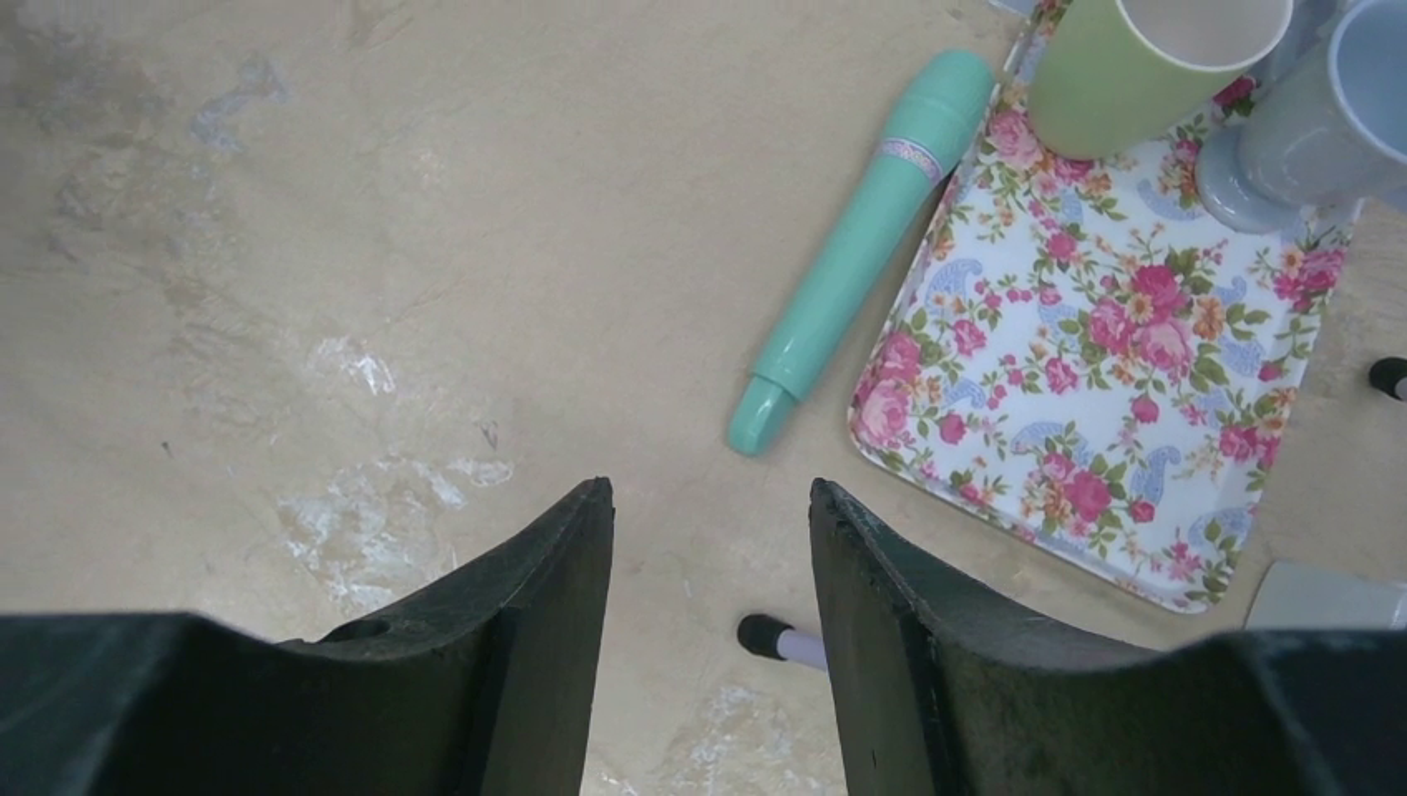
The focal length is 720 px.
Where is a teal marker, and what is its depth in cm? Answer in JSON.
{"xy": [863, 232], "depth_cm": 35.7}
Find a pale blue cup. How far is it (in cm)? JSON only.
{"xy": [1328, 116], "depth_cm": 31.8}
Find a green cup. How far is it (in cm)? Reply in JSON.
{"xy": [1145, 67], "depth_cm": 30.7}
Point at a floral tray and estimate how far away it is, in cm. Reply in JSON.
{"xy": [1079, 415], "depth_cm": 38.0}
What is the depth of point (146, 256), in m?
0.366
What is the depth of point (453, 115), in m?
0.386
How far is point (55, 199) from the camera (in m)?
0.367
